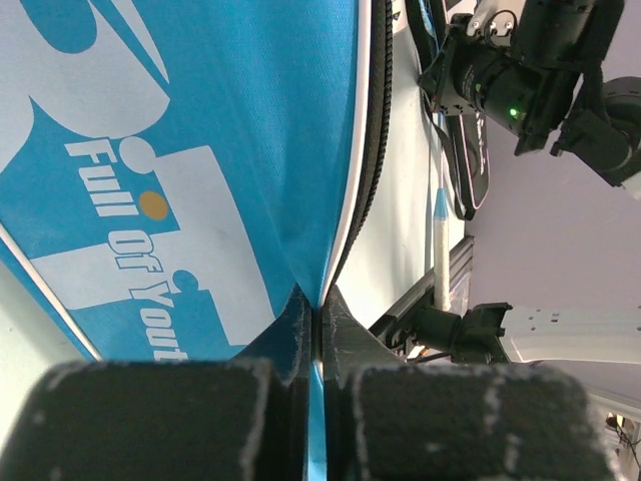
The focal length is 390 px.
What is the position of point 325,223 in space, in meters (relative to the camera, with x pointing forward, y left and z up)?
(0.118, -0.001, 0.005)

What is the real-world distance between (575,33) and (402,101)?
20.1 centimetres

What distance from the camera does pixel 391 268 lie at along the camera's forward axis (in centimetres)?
54.1

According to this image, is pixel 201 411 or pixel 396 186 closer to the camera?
pixel 201 411

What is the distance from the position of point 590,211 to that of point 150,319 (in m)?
0.787

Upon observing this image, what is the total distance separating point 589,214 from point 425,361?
0.422 metres

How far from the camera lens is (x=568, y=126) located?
1.067 feet

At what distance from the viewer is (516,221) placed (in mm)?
793

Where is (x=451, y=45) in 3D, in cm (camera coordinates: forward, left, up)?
(40.0, -13.4, 19.8)

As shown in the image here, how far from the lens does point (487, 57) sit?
38.1 centimetres

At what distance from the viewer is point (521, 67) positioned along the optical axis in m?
0.344

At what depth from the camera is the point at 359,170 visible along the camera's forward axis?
11.0 cm

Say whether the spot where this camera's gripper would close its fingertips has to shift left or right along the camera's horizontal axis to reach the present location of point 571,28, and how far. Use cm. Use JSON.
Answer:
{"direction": "right", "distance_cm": 19.6}

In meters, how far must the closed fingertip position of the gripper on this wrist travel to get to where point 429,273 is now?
0.544

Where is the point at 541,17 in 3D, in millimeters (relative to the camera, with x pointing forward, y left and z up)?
(307, -174, 174)

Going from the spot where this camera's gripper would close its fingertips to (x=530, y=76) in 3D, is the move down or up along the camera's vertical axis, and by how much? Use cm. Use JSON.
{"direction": "up", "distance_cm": 15.8}

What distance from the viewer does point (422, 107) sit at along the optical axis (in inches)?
20.66

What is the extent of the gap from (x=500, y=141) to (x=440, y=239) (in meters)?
0.287

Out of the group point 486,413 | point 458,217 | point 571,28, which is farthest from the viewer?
point 458,217

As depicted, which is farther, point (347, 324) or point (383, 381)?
point (347, 324)

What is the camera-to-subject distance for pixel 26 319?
0.187 metres

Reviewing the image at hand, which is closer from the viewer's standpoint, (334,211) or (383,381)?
(383,381)

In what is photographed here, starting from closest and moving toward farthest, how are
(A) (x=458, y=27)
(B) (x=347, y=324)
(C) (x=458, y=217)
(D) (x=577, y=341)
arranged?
(B) (x=347, y=324) < (A) (x=458, y=27) < (D) (x=577, y=341) < (C) (x=458, y=217)

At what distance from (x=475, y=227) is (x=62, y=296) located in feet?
2.644

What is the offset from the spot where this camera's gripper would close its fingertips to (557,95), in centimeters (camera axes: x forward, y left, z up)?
(17.8, -20.1, 13.8)

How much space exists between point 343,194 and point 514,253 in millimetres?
809

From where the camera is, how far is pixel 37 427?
32 millimetres
